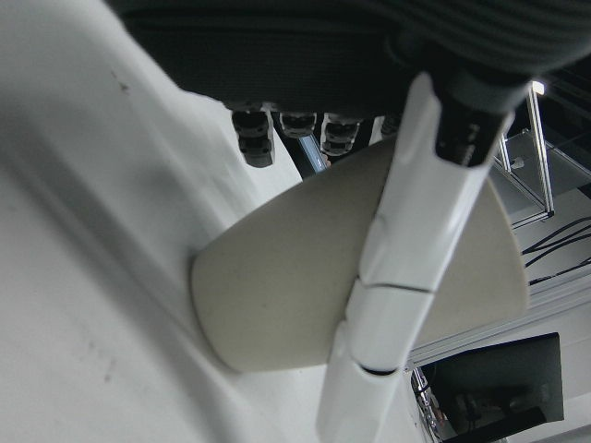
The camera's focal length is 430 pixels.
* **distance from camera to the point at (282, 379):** 8.2 inches
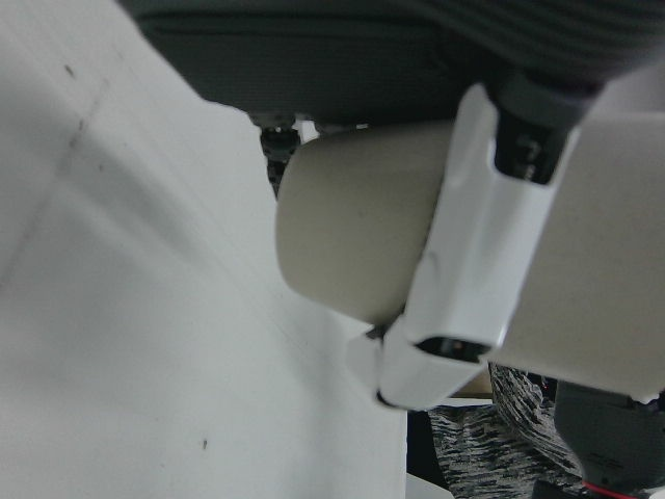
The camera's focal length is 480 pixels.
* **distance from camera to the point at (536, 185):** 2.9 inches
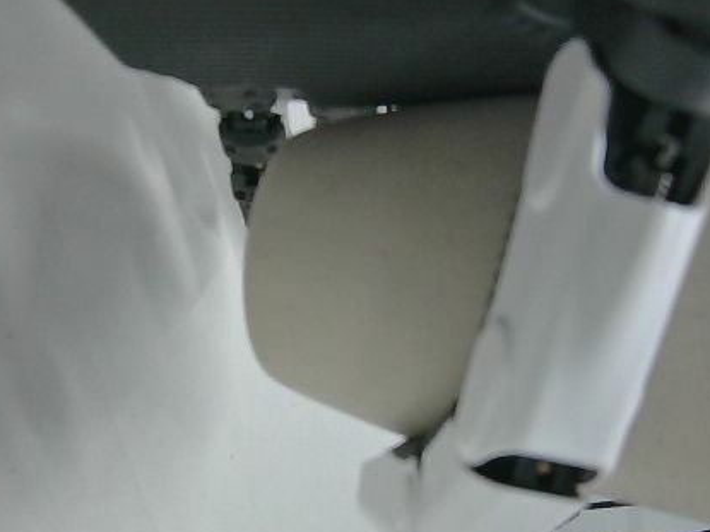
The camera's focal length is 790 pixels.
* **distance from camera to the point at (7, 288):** 6.3 inches
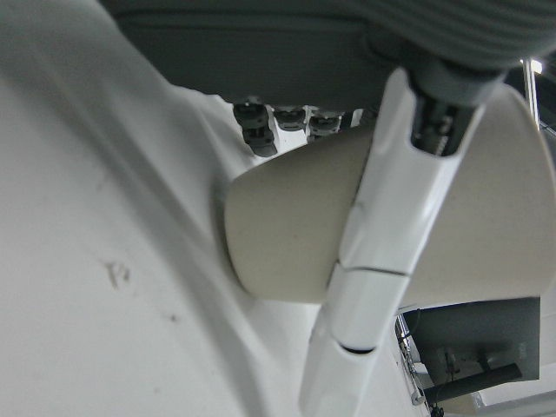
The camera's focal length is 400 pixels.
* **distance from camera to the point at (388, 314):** 3.6 inches
